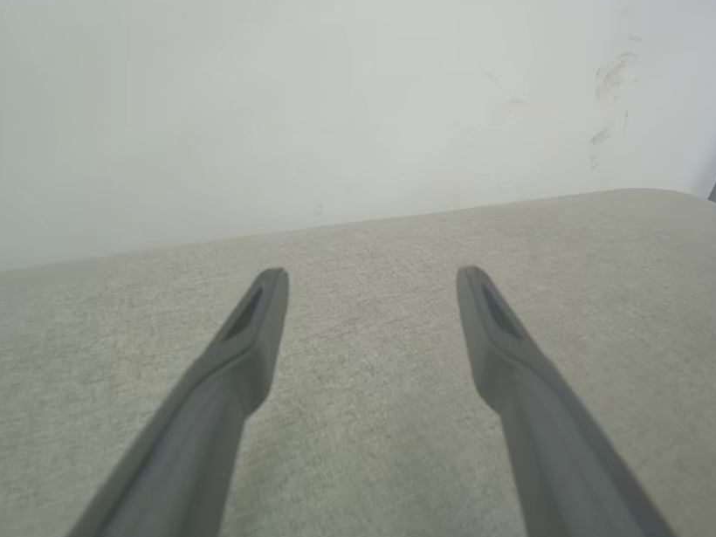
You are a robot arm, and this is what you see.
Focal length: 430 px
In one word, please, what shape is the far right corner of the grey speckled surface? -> Rounded
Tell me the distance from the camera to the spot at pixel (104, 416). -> About 0.164 m.
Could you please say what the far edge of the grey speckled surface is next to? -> A pale wall
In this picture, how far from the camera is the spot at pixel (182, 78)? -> About 0.374 m.
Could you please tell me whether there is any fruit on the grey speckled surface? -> No, there isn't.
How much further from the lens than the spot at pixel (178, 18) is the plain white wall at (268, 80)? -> About 0.055 m.
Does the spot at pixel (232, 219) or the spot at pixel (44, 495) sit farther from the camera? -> The spot at pixel (232, 219).
